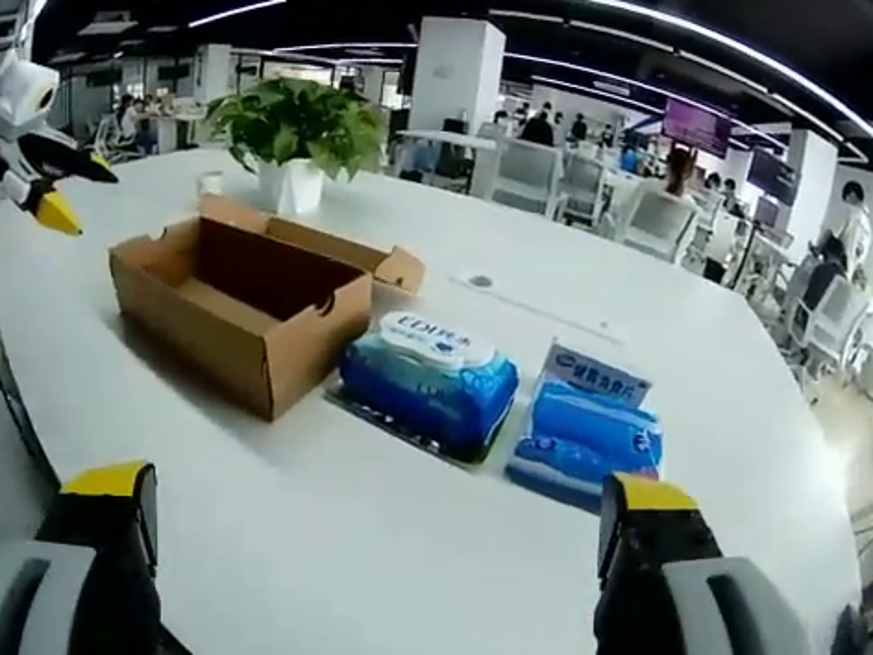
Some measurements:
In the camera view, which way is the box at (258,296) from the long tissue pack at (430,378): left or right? left
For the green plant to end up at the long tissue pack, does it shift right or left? right
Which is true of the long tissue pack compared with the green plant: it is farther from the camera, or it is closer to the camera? closer
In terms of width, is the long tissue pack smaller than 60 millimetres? no
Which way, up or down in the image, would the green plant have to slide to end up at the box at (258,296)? down
